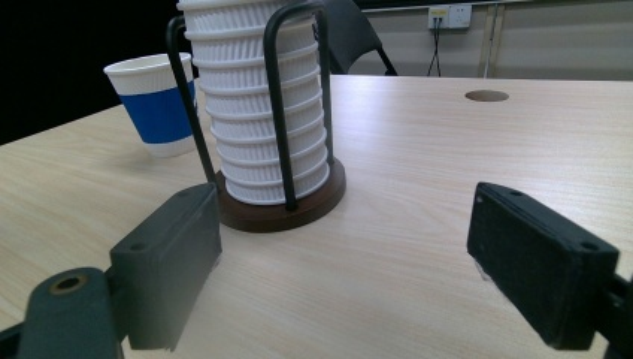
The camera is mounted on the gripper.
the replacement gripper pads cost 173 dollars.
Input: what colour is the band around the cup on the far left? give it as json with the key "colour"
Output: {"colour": "blue"}
Input: Taking pixel <581, 220> as the closer one, how much farther is the single blue-banded cup at <153, 103> (centimeters)? Format: JSON
Output: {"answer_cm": 10.9}
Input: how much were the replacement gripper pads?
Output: 173 dollars
Input: What's the range from the camera to the holder at <282, 213> (centimeters)? Format: JSON
Output: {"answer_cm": 21.1}
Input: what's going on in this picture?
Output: a robot gripper is reaching over a light wooden table with some cups on it, some of them stacked in a dark holder.
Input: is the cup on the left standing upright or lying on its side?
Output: standing upright
